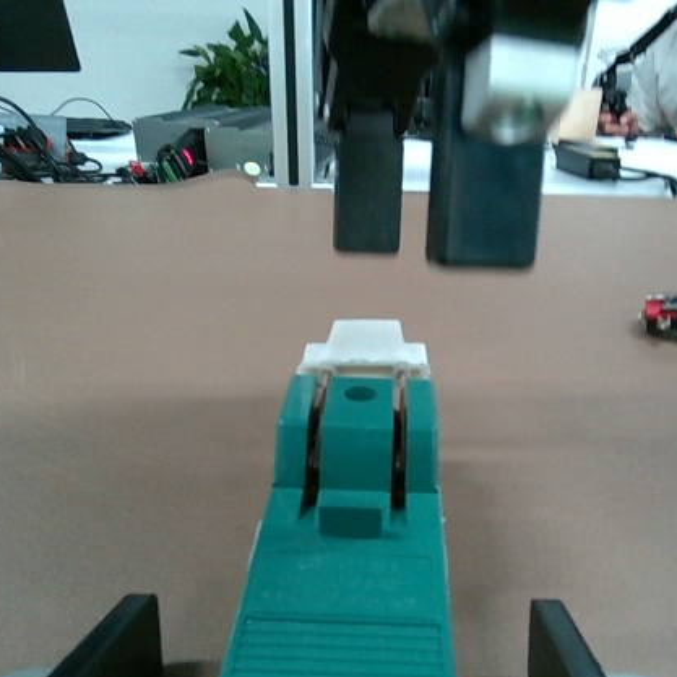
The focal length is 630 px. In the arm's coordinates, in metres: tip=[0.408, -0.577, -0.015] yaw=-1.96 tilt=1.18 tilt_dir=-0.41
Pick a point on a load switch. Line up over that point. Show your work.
Load switch: pixel (351, 599)
Where the gripper would land: (343, 634)
Error right in the picture ≈ 0.003 m
Error up in the picture ≈ -0.023 m (as if seen from straight overhead; perspective puts the point's pixel above the landing spot)
Picture right, in the arm's axes = (cos(yaw), sin(yaw)) = (cos(-1.96), sin(-1.96)) = (-0.379, -0.925)
Picture up, in the arm's axes = (-sin(yaw), cos(yaw)) = (0.925, -0.379)
Move = error right · picture right + error up · picture up = 0.003 · (-0.379, -0.925) + (-0.023) · (0.925, -0.379) = (-0.022, 0.006) m
Goal = tip + move = (0.408, -0.577) + (-0.022, 0.006) = (0.386, -0.571) m
Length of the move = √((-0.022)² + 0.006²) = 0.023 m
Already lined up (within 0.02 m)? 0.023 ≥ 0.02, so no
